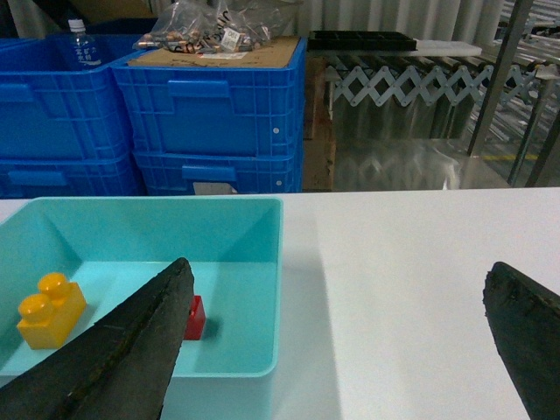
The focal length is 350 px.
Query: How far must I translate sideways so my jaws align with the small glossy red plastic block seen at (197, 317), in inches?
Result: Left by 3.9 inches.
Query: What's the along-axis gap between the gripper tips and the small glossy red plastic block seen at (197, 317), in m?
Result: 0.177 meters.
